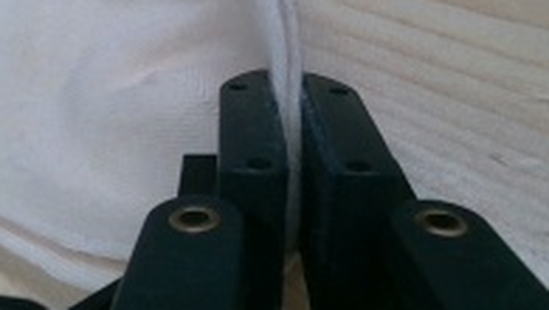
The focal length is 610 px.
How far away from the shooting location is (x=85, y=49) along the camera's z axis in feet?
0.368

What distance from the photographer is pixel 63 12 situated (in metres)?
0.116

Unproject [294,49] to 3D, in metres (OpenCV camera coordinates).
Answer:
(0.003, -0.019, 0.106)

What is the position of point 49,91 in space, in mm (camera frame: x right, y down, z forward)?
(-41, -12, 109)

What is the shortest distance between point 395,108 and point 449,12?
0.027 meters

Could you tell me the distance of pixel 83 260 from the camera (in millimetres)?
94

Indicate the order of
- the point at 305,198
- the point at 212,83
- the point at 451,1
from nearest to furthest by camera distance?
the point at 305,198 < the point at 212,83 < the point at 451,1

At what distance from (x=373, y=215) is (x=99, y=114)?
5.2 cm

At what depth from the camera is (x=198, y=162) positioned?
8.8 centimetres

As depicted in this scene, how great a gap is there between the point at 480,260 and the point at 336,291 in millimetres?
19

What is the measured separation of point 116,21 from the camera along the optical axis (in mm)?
115

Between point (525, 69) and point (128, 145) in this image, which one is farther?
point (525, 69)

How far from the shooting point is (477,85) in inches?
4.88

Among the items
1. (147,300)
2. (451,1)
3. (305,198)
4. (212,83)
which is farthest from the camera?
(451,1)

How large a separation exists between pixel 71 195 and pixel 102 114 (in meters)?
0.015

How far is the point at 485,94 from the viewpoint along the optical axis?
123 millimetres

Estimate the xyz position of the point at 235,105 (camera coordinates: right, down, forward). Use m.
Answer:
(-0.006, -0.007, 0.089)

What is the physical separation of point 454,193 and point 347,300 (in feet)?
0.146

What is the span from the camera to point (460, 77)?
0.125 m

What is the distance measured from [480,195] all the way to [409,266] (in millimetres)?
53

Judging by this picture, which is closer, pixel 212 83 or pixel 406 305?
pixel 406 305

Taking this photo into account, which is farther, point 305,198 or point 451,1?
point 451,1

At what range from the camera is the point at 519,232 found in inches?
4.38
